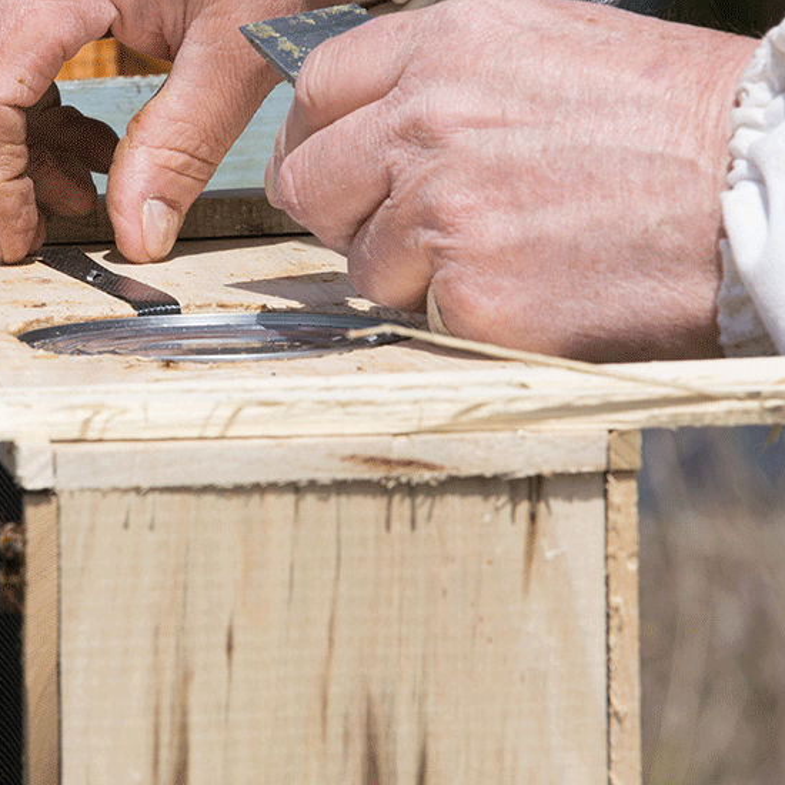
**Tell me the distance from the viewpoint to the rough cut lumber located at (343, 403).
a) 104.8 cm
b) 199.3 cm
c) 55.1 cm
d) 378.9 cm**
c)

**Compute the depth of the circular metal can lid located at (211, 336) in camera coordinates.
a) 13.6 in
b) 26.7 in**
b)

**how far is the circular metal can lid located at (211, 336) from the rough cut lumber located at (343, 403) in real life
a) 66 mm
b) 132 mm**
b)

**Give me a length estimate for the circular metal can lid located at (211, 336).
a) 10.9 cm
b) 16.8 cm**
a)

